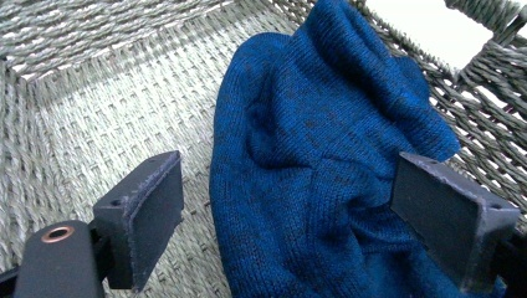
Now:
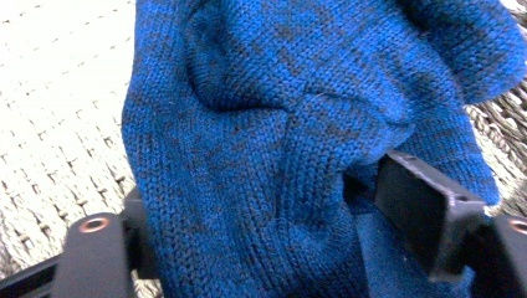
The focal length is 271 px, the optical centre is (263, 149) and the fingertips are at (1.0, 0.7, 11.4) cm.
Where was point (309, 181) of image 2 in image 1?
[326, 209]
